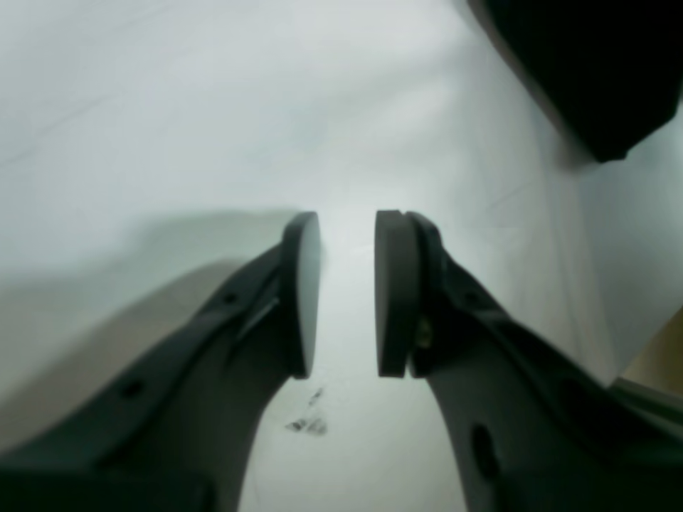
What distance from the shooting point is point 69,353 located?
0.12 m

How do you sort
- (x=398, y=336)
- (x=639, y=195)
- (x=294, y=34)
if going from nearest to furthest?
(x=398, y=336) → (x=294, y=34) → (x=639, y=195)

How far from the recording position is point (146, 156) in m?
0.12

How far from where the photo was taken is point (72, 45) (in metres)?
0.12

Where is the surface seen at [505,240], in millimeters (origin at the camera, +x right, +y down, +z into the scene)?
(71, -7, 165)

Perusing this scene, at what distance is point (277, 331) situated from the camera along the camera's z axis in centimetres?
9.0

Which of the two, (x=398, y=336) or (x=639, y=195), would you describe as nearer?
(x=398, y=336)

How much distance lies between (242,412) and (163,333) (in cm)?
5.4

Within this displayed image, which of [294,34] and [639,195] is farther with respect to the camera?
[639,195]

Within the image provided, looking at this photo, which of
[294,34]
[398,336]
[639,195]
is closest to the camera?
[398,336]

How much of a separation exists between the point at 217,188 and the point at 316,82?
5.1 centimetres

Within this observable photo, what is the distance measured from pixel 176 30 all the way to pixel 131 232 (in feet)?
0.21

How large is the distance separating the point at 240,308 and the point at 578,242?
0.17 m

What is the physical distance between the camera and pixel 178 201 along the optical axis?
0.407 ft

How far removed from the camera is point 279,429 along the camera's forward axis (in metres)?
0.14

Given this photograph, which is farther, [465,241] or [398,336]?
[465,241]

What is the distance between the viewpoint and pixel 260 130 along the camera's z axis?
0.431 ft

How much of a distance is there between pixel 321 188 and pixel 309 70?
4.1 cm

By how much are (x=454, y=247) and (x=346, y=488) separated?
101mm

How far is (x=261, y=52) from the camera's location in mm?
131

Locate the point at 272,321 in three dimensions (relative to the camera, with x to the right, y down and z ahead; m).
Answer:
(-0.015, 0.015, 0.086)

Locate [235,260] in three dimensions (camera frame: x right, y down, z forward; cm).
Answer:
(-3.5, 0.2, 12.9)

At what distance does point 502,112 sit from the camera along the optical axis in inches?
6.39
